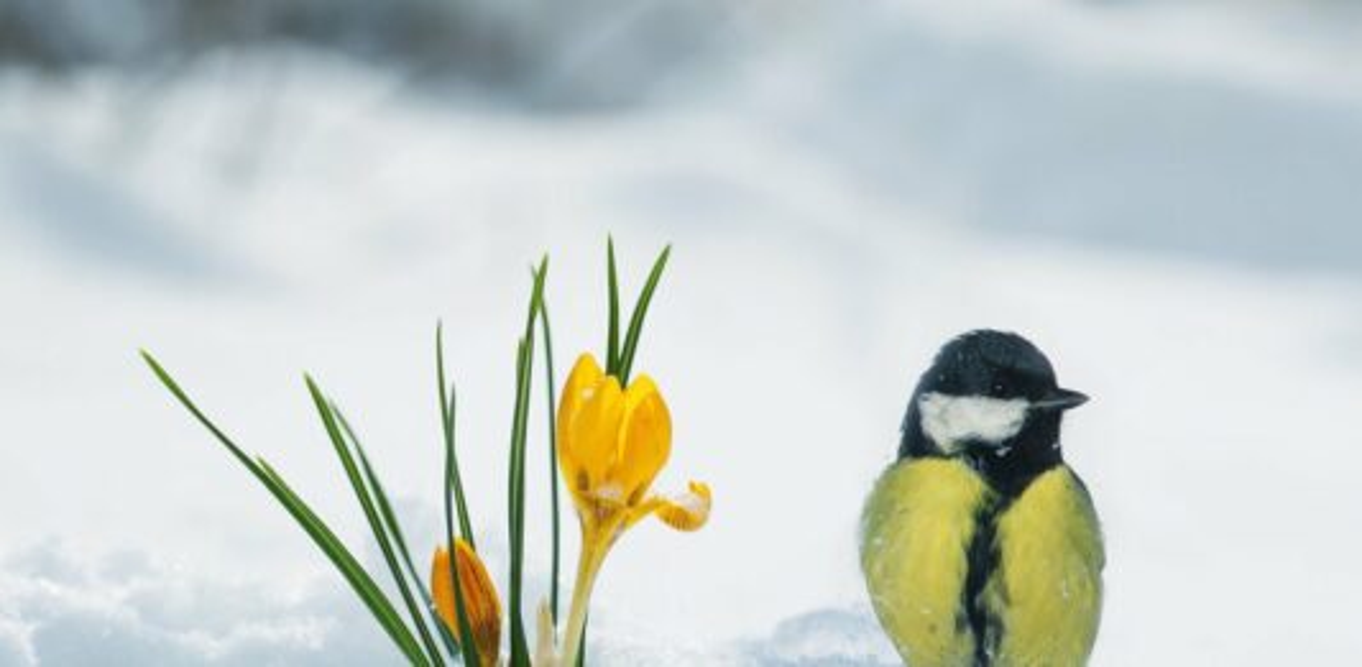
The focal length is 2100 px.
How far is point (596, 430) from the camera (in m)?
0.502
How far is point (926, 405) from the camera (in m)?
0.562
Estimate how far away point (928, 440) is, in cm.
56.5
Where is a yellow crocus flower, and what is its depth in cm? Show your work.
Location: (614, 471)
Edges: (573, 663), (617, 379)
Size in the image = √((617 − 573)² + (663 − 379)²) = 287 px
Real size ≈ 6.9 cm
Distance = focal length × real size / size in the image = 2100 × 6.9 / 287 = 50.5 cm
